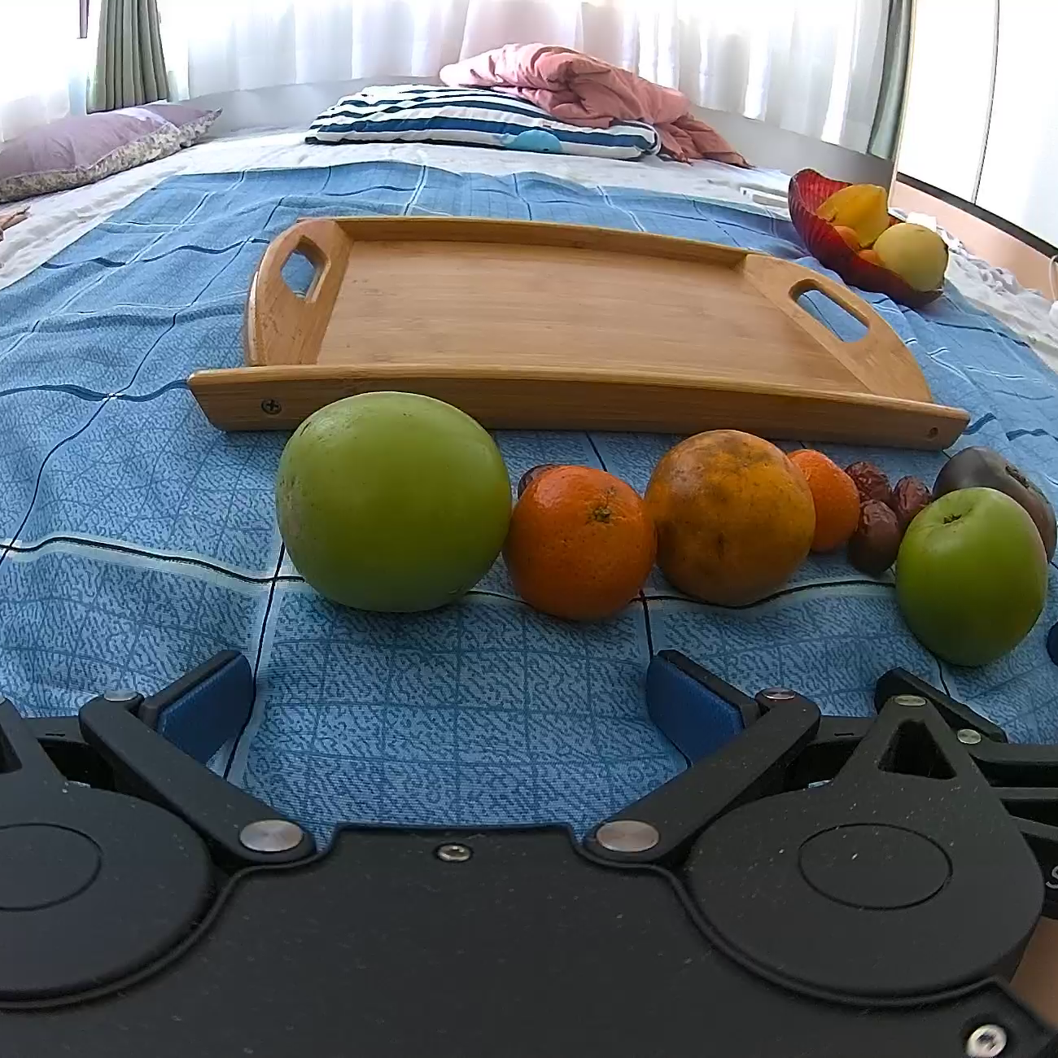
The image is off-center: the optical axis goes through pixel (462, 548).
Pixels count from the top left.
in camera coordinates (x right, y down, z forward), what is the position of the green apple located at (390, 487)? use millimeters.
(-14, -6, 137)
